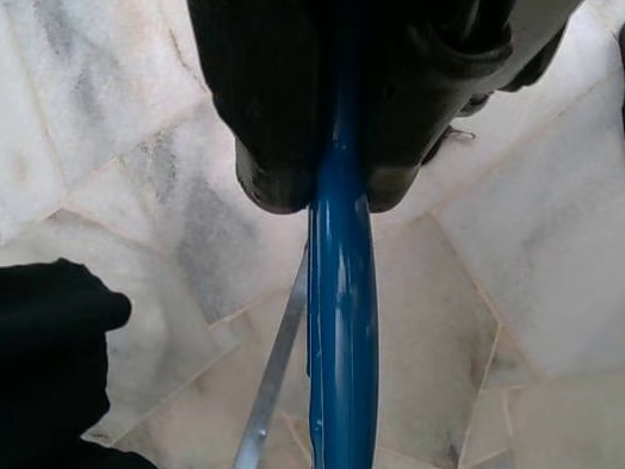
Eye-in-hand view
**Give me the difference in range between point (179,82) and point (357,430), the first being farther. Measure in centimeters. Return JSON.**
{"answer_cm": 57.0}

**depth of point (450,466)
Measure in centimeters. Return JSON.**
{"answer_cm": 61.4}

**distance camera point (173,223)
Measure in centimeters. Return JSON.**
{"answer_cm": 65.6}

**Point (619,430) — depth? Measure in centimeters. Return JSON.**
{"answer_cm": 58.1}

